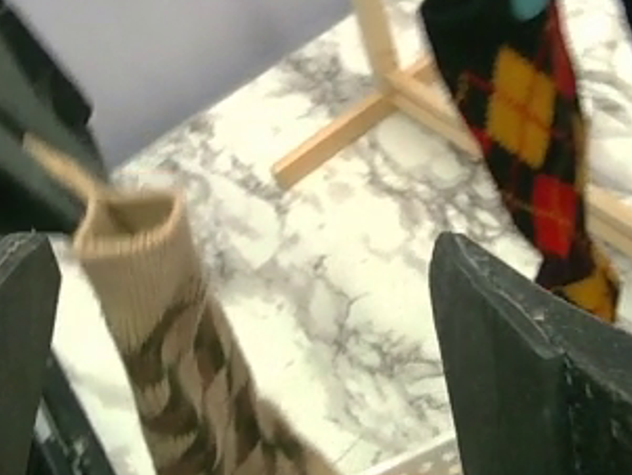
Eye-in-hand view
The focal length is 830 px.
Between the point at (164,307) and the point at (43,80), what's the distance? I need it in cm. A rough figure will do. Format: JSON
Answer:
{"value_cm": 11}
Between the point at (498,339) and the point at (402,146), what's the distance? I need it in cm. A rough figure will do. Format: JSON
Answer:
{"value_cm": 63}
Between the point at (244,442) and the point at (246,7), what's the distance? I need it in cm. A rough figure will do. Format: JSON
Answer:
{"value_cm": 68}
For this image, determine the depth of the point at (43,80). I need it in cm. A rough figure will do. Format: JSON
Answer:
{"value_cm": 26}
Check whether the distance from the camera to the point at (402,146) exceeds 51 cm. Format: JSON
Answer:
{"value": true}
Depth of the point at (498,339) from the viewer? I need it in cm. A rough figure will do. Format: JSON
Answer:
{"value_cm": 11}
